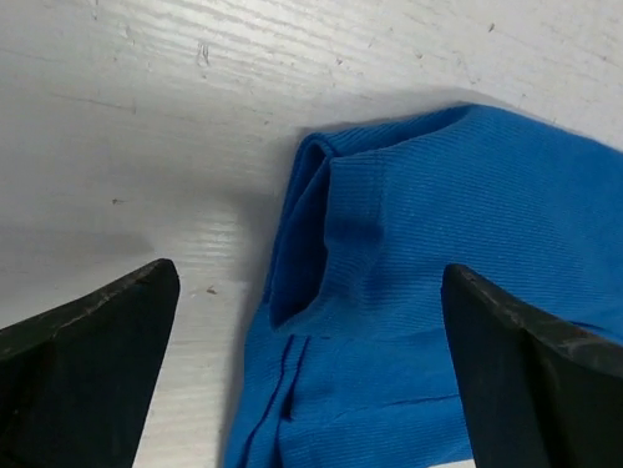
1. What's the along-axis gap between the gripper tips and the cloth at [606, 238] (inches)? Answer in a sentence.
The forward distance from the fingertips along the gripper's pointing direction to the cloth at [606, 238] is 2.6 inches.
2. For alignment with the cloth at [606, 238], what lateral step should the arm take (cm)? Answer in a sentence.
Centering the tool tip on the cloth at [606, 238] calls for a sideways translation of 14.7 centimeters right.
